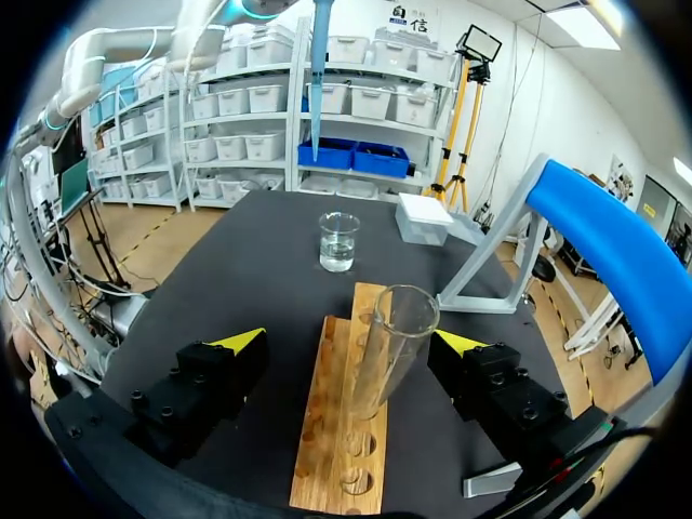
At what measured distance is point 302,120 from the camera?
1.613m

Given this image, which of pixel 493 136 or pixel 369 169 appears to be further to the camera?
pixel 493 136

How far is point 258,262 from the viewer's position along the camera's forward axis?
38.6 centimetres

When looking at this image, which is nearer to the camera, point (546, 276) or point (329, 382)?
point (329, 382)

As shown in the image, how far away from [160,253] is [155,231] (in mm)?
475

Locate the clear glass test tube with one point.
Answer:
(391, 351)

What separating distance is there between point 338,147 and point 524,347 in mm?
2052

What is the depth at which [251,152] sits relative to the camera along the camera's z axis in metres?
1.666

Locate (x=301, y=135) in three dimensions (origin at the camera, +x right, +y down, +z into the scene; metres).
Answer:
(-0.399, -0.940, 1.640)

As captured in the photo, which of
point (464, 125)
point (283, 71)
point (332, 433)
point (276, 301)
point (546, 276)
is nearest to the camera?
point (332, 433)

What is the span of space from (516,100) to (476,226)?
2.329 m

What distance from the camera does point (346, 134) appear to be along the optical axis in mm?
2033

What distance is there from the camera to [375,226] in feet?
1.736

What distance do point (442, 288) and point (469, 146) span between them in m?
1.753

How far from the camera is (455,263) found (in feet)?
1.458

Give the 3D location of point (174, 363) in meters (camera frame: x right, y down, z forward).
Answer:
(-0.228, 0.144, 0.203)

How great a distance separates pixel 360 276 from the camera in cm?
38.6

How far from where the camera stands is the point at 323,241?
362 millimetres
